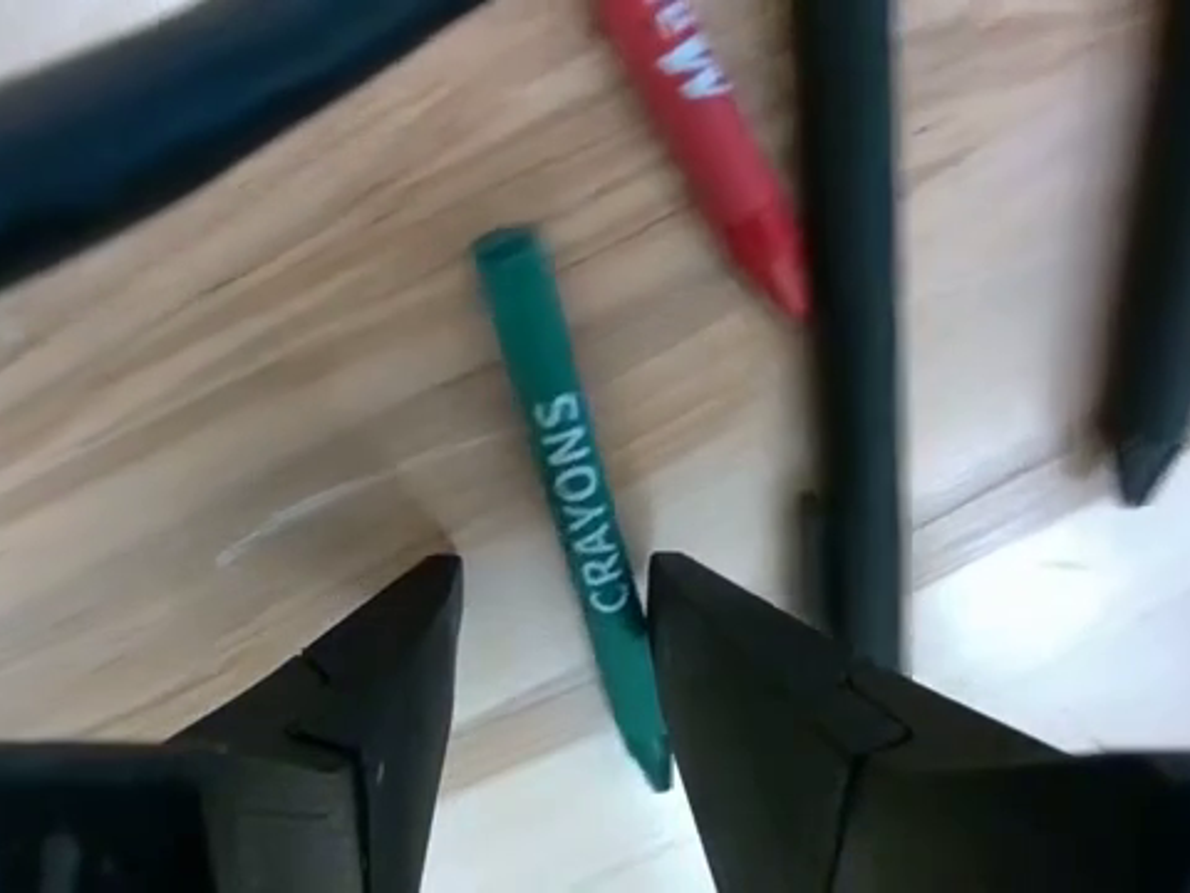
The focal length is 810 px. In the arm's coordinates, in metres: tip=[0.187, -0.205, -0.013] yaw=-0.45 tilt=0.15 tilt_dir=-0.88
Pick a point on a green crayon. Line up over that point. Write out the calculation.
Green crayon: at (566, 484)
Spot straight below the gripper: (555, 594)
Error right in the image ≈ 0.000 m
Error up in the image ≈ 0.019 m
Image right, in the arm's axes = (cos(yaw), sin(yaw)) = (cos(-0.45), sin(-0.45)) = (0.900, -0.435)
Image up, in the arm's axes = (-sin(yaw), cos(yaw)) = (0.435, 0.900)
Move = error right × image right + error up × image up = 0.000 × (0.900, -0.435) + 0.019 × (0.435, 0.900) = (0.008, 0.017) m
New position = tip + move = (0.187, -0.205) + (0.008, 0.017) = (0.195, -0.188) m
Length of the move = √(0.008² + 0.017²) = 0.019 m
Already lined up (within 0.02 m)? 0.019 < 0.02, so yes
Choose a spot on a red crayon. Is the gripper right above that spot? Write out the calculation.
Red crayon: at (700, 137)
Spot straight below the gripper: (555, 594)
Error right in the image ≈ 0.013 m
Error up in the image ≈ 0.058 m
Image right, in the arm's axes = (cos(yaw), sin(yaw)) = (cos(-0.45), sin(-0.45)) = (0.900, -0.435)
Image up, in the arm's axes = (-sin(yaw), cos(yaw)) = (0.435, 0.900)
Move = error right × image right + error up × image up = 0.013 × (0.900, -0.435) + 0.058 × (0.435, 0.900) = (0.037, 0.047) m
New position = tip + move = (0.187, -0.205) + (0.037, 0.047) = (0.224, -0.158) m
Length of the move = √(0.037² + 0.047²) = 0.060 m
Lined up (within 0.02 m)? 0.060 ≥ 0.02, so no
